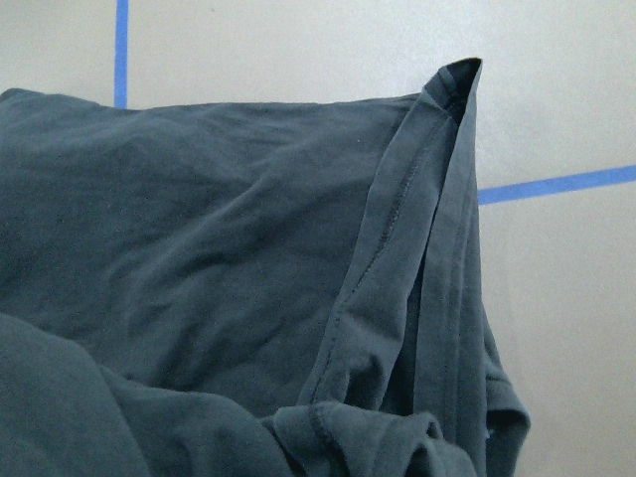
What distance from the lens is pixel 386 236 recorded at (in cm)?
26.1

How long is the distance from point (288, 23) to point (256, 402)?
0.263m

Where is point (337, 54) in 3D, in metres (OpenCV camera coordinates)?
(0.013, -0.129, 0.324)

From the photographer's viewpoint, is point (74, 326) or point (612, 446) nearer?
point (612, 446)

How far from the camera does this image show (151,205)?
289 mm

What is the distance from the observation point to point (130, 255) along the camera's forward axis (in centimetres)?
28.1

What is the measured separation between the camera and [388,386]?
242 millimetres

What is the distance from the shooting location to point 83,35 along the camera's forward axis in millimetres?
357

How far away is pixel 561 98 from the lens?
0.970ft

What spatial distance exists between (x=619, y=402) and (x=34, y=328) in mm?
290

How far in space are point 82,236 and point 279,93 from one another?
0.159m

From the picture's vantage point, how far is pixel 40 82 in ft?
1.137

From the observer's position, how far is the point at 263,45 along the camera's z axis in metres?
0.334

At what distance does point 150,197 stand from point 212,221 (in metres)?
0.047

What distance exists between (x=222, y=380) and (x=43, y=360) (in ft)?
0.303

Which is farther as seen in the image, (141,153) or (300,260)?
(141,153)

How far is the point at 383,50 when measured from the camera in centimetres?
32.1

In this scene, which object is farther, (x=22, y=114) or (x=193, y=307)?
(x=22, y=114)

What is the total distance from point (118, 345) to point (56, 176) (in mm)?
126

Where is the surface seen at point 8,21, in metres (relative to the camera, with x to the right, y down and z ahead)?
(-0.252, -0.175, 0.371)

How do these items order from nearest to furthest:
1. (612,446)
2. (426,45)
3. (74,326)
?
(612,446) < (74,326) < (426,45)

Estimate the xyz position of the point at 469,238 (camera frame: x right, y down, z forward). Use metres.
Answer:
(0.085, 0.001, 0.259)

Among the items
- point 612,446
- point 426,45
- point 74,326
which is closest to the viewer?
point 612,446
